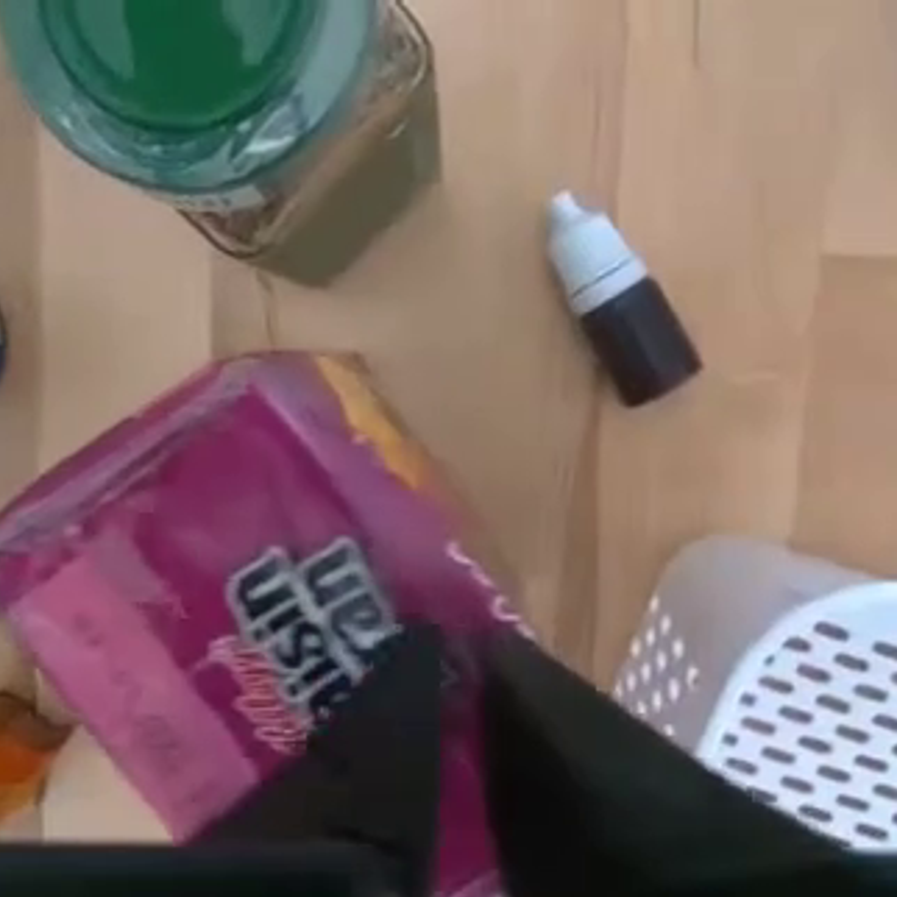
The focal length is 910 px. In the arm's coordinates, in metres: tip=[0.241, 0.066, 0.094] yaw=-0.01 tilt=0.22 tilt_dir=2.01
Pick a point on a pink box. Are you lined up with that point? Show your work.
Pink box: pixel (235, 647)
Where the gripper would land: (478, 513)
Gap right in the picture ≈ -0.025 m
Gap up in the picture ≈ 0.006 m (measured parallel to the ground, though from here the point appears below the landing spot)
Picture right, in the arm's axes = (cos(yaw), sin(yaw)) = (cos(-0.01), sin(-0.01)) = (1.000, -0.010)
Picture up, in the arm's axes = (-sin(yaw), cos(yaw)) = (0.010, 1.000)
Move = gap right × picture right + gap up × picture up = -0.025 × (1.000, -0.010) + 0.006 × (0.010, 1.000) = (-0.025, 0.006) m
Goal = tip + move = (0.241, 0.066) + (-0.025, 0.006) = (0.216, 0.072) m
Distance to move = √((-0.025)² + 0.006²) = 0.026 m
Lined up (within 0.02 m)? 0.026 ≥ 0.02, so no
